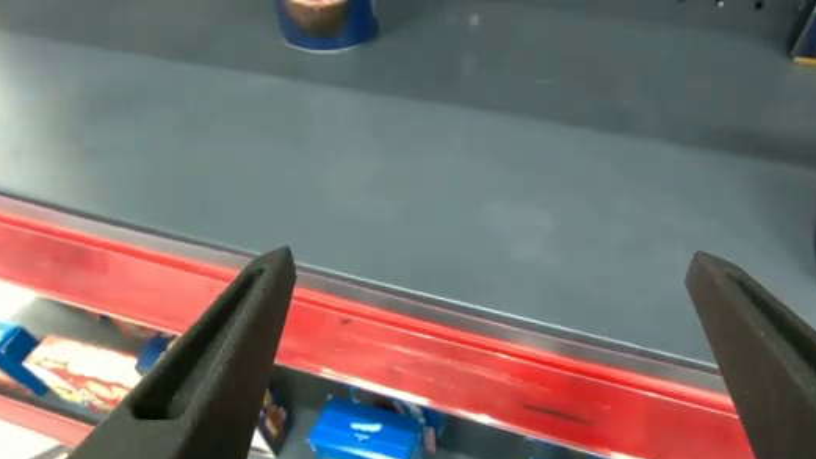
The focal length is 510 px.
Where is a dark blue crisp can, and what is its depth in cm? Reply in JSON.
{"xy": [326, 25], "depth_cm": 28.8}
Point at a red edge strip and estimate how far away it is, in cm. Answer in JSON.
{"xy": [657, 423], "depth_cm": 17.9}
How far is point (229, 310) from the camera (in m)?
0.096
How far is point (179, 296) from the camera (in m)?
0.214
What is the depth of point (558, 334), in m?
0.180
